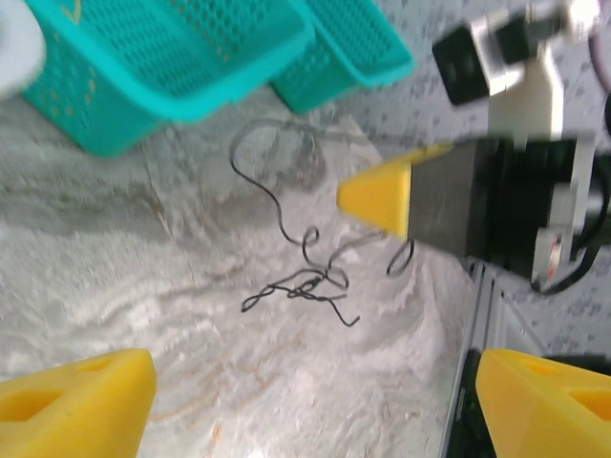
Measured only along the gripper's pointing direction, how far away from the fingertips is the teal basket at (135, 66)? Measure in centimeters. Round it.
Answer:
29
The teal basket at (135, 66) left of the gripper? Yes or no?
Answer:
Yes.
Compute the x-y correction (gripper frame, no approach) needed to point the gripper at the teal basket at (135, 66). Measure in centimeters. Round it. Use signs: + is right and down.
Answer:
(-16, -6)
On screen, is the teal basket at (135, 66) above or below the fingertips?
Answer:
Above.
